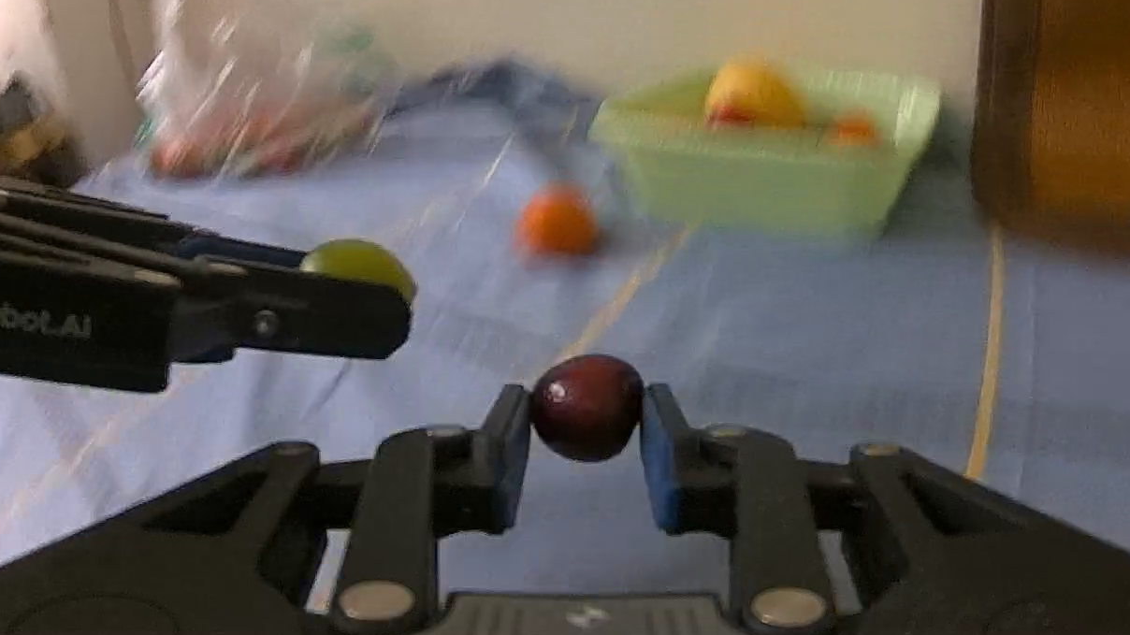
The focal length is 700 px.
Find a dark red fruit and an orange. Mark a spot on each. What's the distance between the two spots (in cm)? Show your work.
Dark red fruit: at (586, 402), depth ≈ 13.6 cm
Orange: at (554, 224), depth ≈ 30.7 cm
Offset across the image ≈ 4.3 cm
Depth offset = 30.7 - 13.6 = 17.1 cm
Distance = √(offset across the image² + depth offset²) = √(4.3² + 17.1²) = 17.6 cm
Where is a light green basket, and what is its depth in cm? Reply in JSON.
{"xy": [689, 170], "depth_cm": 33.4}
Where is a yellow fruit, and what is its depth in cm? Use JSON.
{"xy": [746, 90], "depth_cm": 37.8}
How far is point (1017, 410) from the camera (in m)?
0.185
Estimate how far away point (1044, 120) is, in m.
0.344
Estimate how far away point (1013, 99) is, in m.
0.357
